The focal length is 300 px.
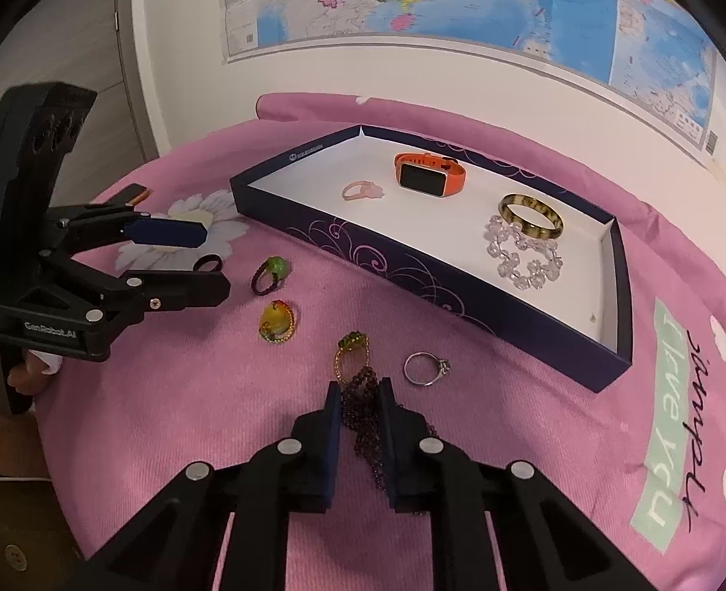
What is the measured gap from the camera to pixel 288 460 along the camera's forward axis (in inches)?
2.65

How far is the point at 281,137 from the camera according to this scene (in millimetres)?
358

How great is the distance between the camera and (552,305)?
165 mm

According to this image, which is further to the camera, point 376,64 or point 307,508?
point 376,64

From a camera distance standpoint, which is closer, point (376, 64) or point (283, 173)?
point (283, 173)

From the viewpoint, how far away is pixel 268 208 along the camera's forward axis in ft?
0.666

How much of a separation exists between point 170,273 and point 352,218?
0.462 feet

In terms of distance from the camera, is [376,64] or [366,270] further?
[376,64]

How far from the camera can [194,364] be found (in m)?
0.136

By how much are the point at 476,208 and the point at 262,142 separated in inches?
11.59

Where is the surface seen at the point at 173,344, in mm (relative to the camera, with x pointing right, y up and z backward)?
(-109, -26, -144)

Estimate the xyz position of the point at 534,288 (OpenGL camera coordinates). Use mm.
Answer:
(114, 6, -174)

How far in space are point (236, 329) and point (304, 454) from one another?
101mm

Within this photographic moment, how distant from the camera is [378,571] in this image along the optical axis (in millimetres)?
75

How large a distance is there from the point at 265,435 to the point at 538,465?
0.405 ft

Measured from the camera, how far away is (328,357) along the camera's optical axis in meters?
0.142

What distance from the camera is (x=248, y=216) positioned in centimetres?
22.7

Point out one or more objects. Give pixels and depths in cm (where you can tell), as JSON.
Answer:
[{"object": "black ring", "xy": [208, 263]}, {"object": "amber bangle", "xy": [530, 217]}, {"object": "silver ring", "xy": [426, 368]}, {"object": "gold green-stone ring", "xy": [350, 354]}, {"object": "clear bead bracelet", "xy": [523, 259]}, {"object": "dark blue box tray", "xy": [453, 281], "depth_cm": 14.5}]
